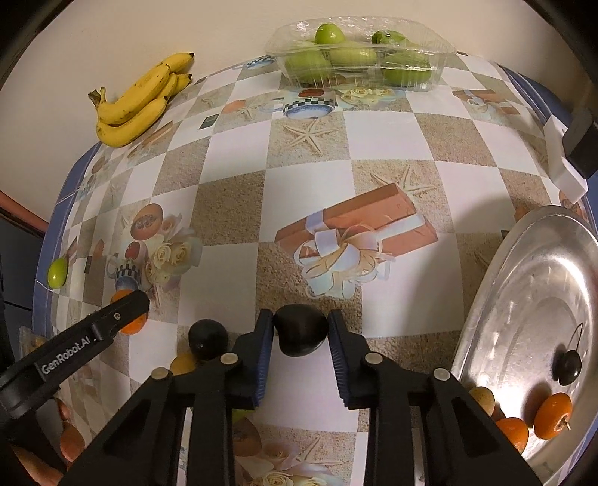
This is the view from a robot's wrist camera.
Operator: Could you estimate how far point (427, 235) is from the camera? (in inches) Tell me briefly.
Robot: Along the camera's viewing axis, point (427, 235) is 5 inches out.
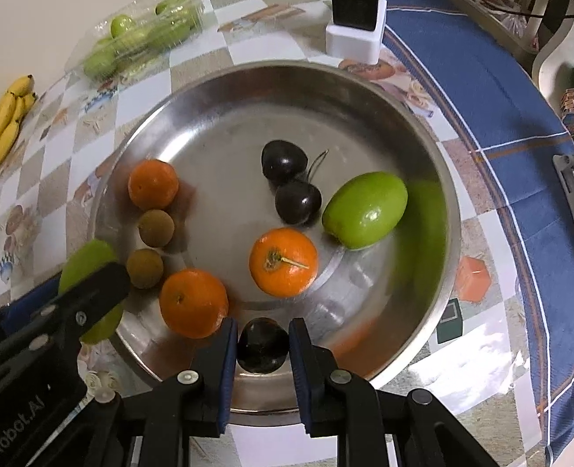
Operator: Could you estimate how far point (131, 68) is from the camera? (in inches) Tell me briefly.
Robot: Along the camera's viewing axis, point (131, 68) is 10 inches out.
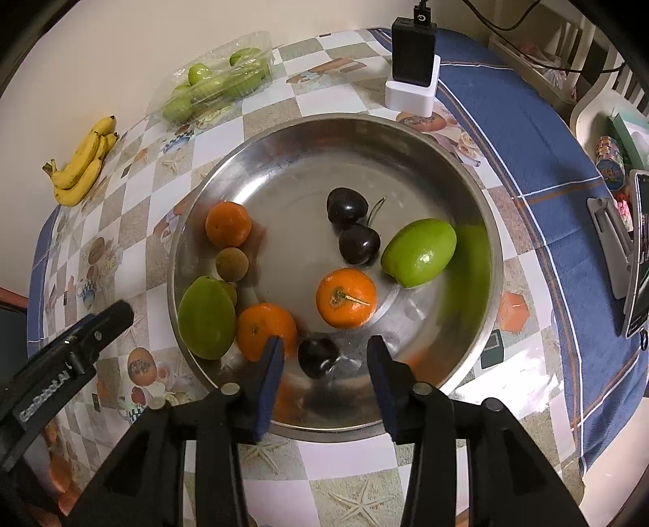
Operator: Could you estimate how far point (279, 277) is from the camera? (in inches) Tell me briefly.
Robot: Along the camera's viewing axis, point (279, 277) is 7 inches out.
